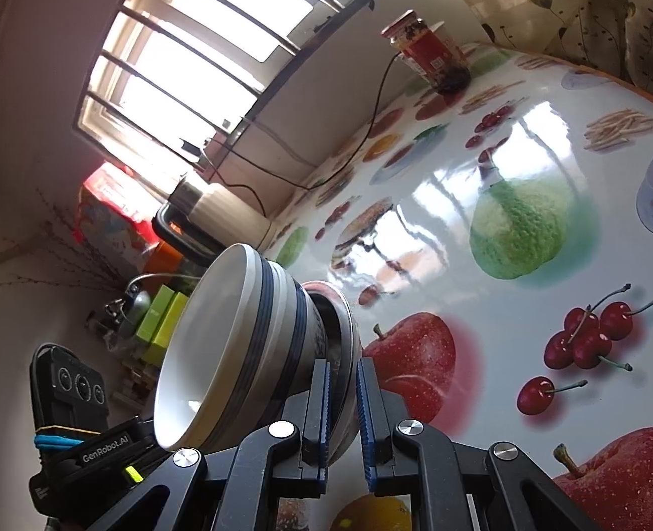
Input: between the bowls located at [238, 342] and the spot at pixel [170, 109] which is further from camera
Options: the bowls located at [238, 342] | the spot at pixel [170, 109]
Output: the spot at pixel [170, 109]
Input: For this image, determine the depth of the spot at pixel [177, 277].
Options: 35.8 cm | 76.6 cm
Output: 76.6 cm
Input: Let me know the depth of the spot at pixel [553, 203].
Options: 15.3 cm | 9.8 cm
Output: 15.3 cm
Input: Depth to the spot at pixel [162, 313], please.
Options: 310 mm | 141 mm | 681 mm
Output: 681 mm
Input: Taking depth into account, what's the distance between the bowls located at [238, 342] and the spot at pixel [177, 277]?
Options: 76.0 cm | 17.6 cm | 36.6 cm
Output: 76.0 cm
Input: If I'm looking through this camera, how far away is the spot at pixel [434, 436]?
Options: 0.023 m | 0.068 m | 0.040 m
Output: 0.068 m
